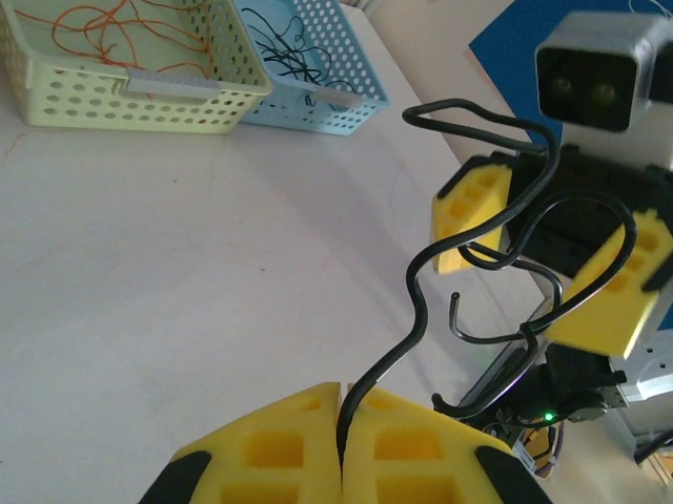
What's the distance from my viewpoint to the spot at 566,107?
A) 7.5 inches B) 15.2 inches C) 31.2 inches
A
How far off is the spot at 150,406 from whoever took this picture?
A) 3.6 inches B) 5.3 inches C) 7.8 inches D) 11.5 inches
D
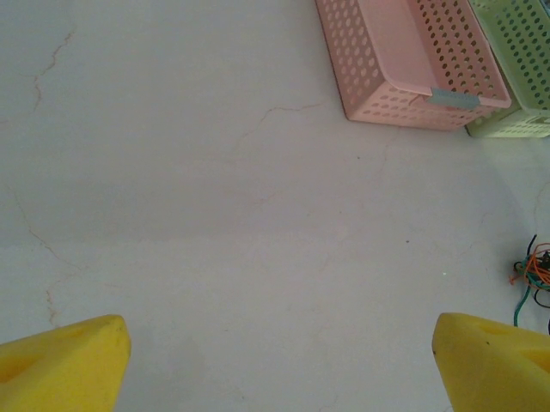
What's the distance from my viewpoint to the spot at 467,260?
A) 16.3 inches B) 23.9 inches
A
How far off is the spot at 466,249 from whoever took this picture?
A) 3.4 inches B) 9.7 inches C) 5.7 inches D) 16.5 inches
D
